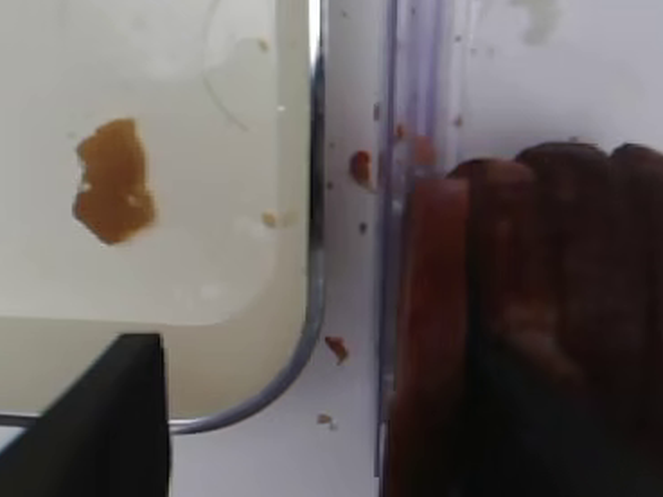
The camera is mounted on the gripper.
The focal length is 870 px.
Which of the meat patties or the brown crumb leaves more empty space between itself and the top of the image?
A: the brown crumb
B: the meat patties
B
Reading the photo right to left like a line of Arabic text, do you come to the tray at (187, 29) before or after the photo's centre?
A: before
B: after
B
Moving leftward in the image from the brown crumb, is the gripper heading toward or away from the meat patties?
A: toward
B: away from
B
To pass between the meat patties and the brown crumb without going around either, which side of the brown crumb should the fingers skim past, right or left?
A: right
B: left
A
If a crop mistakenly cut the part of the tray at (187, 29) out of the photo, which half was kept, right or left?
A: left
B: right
B
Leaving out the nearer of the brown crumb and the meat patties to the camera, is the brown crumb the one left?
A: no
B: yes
B
